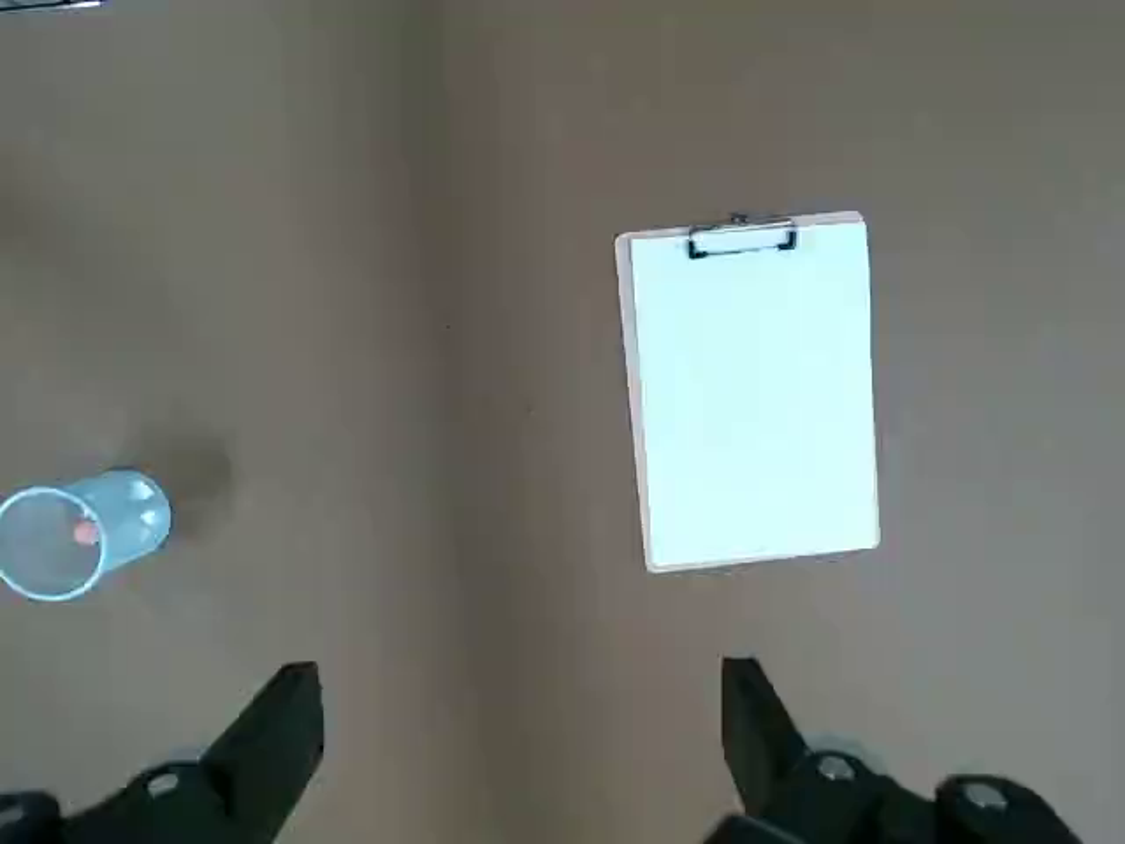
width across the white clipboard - 22.0cm
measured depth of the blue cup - 56.5cm
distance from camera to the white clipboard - 60.9cm
